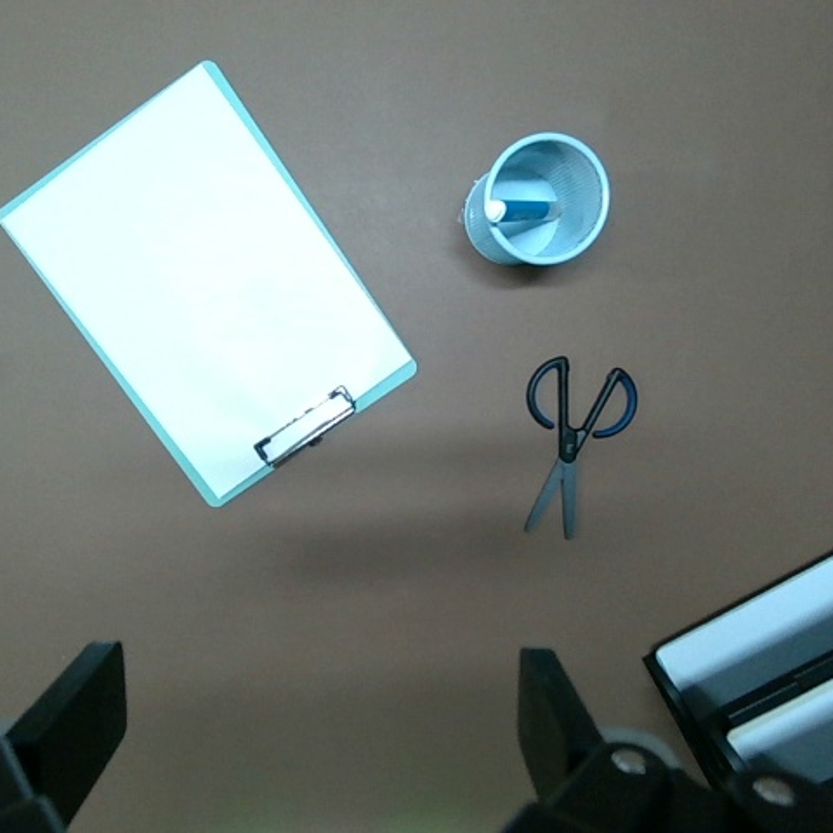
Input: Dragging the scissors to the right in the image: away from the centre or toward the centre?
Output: Away from the centre.
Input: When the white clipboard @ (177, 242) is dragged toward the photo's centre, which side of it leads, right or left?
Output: Right.
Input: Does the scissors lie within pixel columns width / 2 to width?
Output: Yes.
